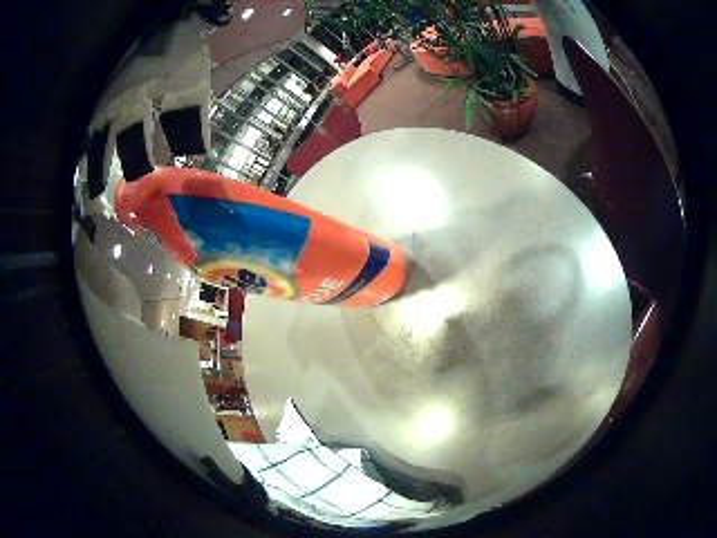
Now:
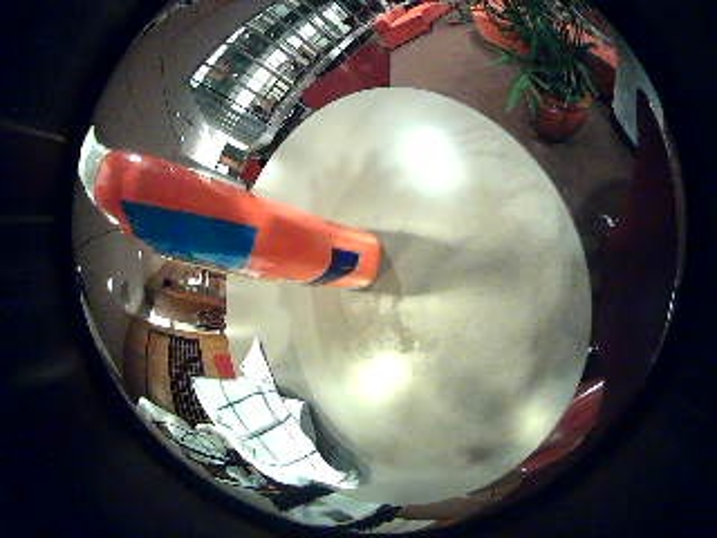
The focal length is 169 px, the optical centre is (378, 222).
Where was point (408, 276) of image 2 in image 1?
[436, 266]
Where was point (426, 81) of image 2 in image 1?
[394, 124]
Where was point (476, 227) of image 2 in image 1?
[473, 205]
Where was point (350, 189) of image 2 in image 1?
[358, 220]
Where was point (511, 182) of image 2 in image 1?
[486, 165]
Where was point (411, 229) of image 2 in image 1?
[423, 230]
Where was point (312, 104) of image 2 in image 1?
[297, 169]
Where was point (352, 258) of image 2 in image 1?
[384, 253]
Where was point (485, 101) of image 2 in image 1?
[447, 128]
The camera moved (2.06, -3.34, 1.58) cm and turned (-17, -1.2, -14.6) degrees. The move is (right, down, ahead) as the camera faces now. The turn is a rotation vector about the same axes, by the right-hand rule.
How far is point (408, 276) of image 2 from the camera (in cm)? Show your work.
In image 1: (436, 266)
Lens distortion: small
With the camera's turn undone = (436, 266) rotated by (17, 1.2, 14.6) degrees = (431, 229)
Disparity in y = 229 - 276 = -47 px
Pixels from centre = 229 - 222 = 7 px
Depth = (focal length · move down - pixels from centre · move ahead) / disparity = (169 · (-3.34) - 7 · 1.58) / (-47) = (-564.46 - 11.06) / (-47) = -575.52 / (-47) = 12.2 cm
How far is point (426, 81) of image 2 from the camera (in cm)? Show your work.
In image 1: (394, 124)
Lens distortion: too large to triangulate
Depth by eye ≈ 138.2 cm
